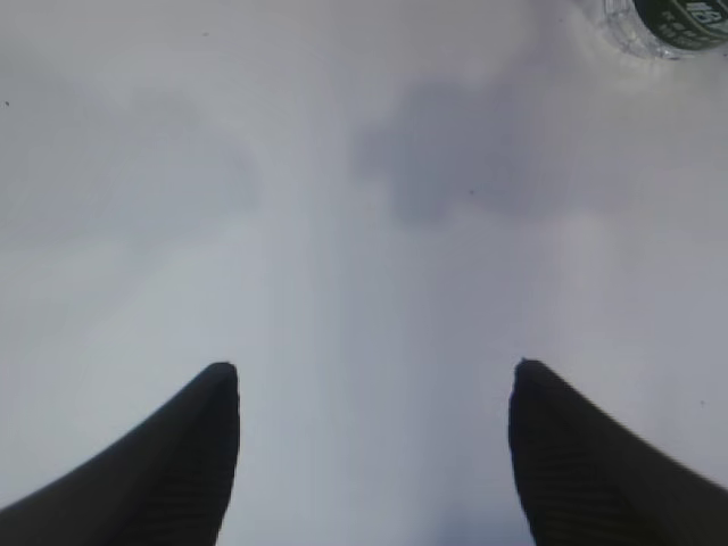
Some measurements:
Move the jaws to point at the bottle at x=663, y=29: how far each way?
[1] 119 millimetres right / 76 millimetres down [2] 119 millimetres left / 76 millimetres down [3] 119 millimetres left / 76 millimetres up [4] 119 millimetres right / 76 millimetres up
4
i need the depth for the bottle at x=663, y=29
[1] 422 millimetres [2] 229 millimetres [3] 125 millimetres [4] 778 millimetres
2
